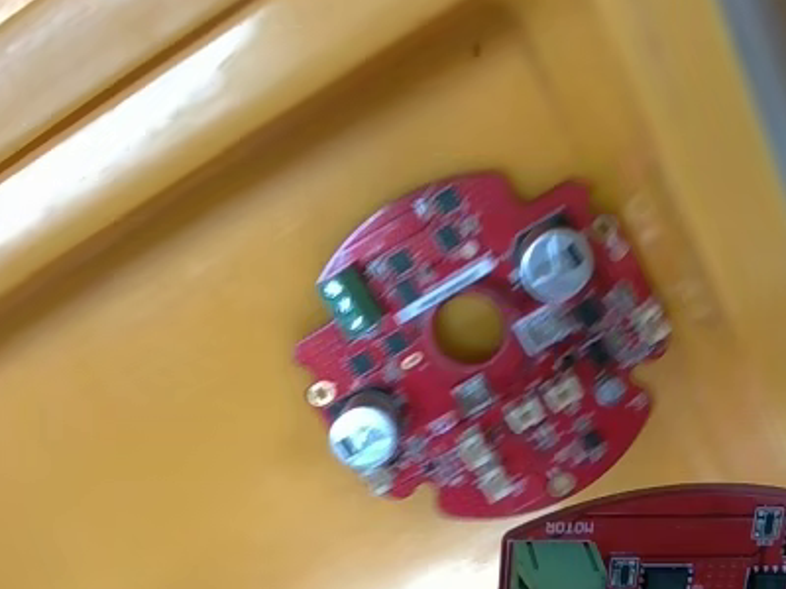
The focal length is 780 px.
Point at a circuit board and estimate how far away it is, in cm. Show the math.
Position in the image: (559, 391)
Edges: (329, 424), (639, 269)
Apparent size = √((639 − 329)² + (424 − 269)²) = 347 px
True size ≈ 8.6 cm
Depth = focal length × true size ÷ apparent size = 780 × 8.6 ÷ 347 = 19.3 cm
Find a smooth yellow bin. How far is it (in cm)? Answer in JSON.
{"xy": [169, 548], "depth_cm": 23.1}
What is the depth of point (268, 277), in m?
0.198
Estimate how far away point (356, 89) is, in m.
0.179
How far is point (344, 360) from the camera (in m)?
0.203
